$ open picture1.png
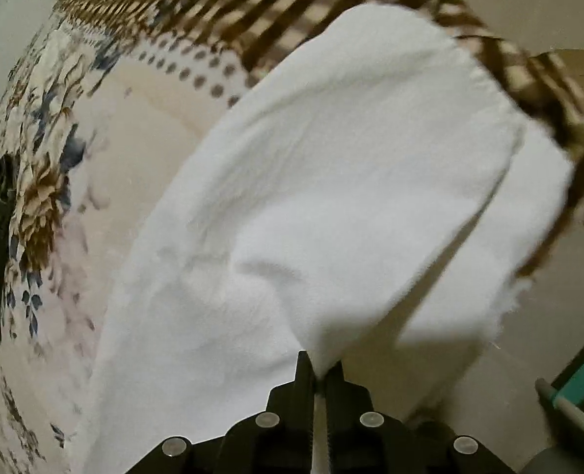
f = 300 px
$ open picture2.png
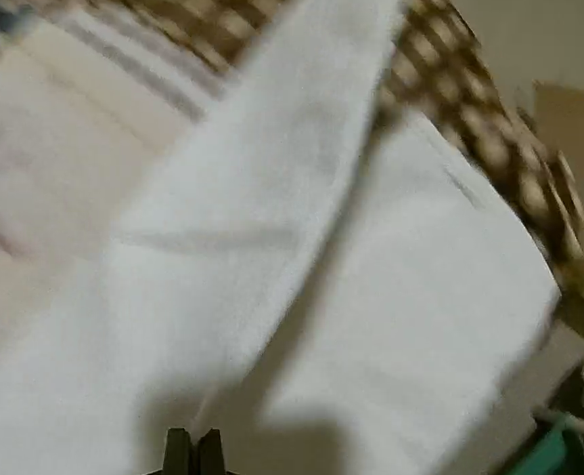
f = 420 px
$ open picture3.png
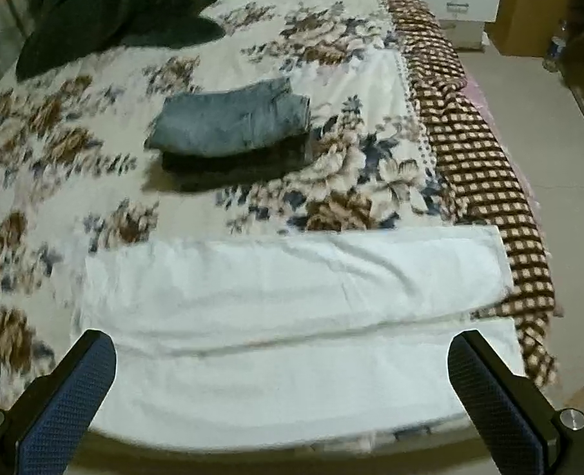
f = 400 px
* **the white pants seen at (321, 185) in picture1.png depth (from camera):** 127 millimetres.
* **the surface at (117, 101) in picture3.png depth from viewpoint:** 1070 millimetres.
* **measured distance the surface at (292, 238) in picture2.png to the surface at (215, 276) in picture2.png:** 35 millimetres.
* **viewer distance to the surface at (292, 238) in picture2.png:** 176 millimetres.
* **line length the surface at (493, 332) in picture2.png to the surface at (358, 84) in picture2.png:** 134 millimetres.
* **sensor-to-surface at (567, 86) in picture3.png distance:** 1694 millimetres.
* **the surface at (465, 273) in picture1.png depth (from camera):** 109 millimetres.
